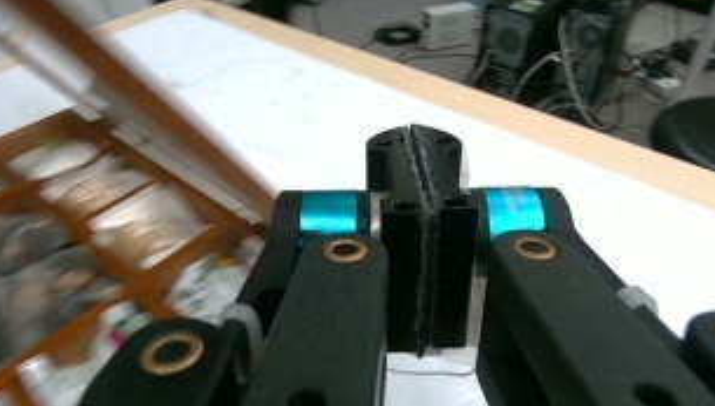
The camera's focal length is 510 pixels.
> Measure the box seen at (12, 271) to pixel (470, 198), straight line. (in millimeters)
About 263 mm, straight-line.
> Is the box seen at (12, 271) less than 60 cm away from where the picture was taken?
yes
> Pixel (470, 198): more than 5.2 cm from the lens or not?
yes
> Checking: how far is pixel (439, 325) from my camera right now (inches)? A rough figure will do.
4 in.
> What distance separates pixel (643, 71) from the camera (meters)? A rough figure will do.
That's 1.90 m.
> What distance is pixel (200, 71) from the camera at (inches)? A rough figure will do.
Depth: 21 in.
